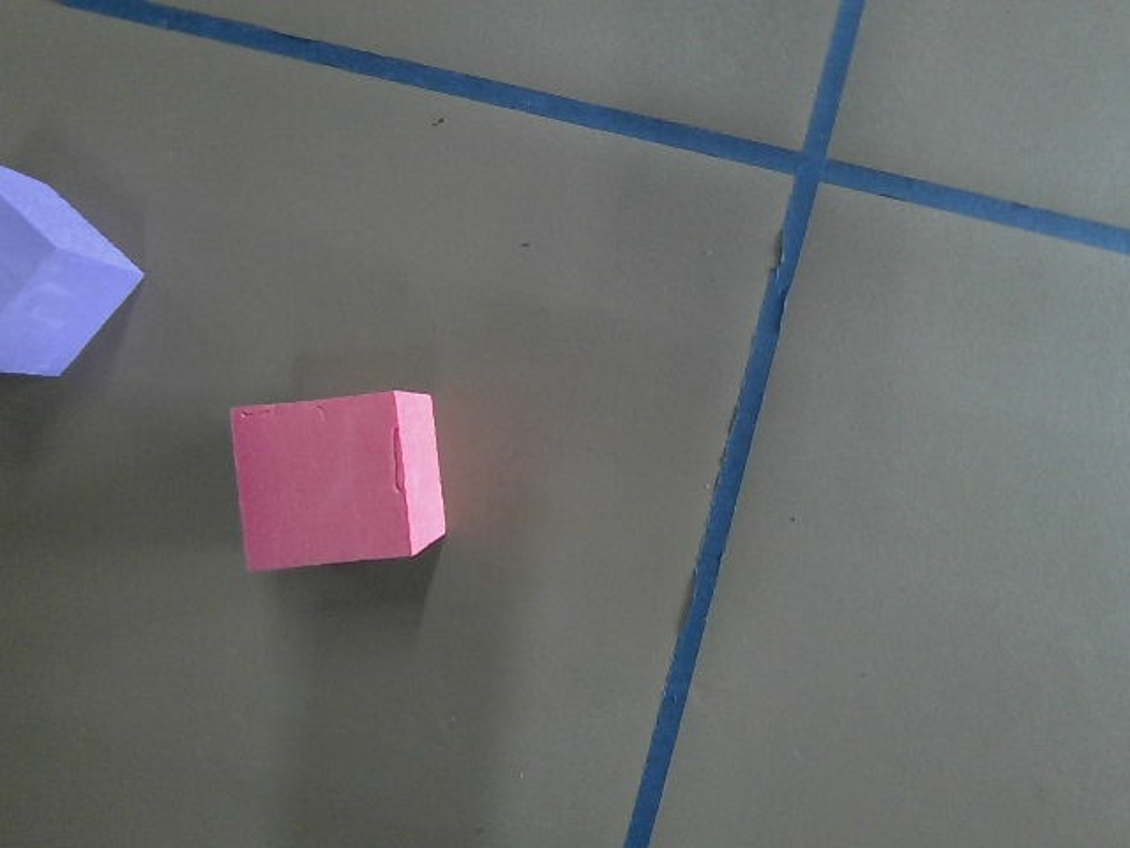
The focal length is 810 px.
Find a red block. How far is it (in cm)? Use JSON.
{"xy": [334, 479], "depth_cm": 29.3}
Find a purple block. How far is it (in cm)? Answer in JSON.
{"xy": [53, 276], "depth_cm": 31.1}
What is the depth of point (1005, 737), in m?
0.352
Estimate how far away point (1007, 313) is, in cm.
34.9
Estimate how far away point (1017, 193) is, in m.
0.347
